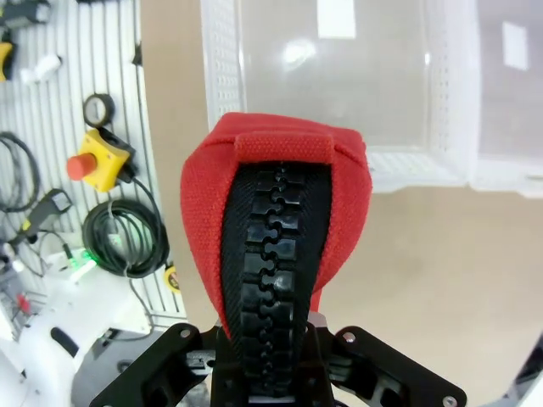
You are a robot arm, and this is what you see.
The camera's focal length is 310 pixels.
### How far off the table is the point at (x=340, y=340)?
22.7 centimetres.

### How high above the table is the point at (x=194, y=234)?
23.4 centimetres.

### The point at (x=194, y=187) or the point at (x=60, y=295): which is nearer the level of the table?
The point at (x=60, y=295).

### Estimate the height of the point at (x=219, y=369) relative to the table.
24.7 centimetres.

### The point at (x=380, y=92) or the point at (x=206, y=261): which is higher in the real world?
The point at (x=206, y=261).

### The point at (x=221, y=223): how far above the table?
23.6 centimetres.

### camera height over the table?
30.5 centimetres.

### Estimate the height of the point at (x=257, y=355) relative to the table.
25.0 centimetres.

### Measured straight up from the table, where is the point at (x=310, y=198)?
23.0 centimetres.

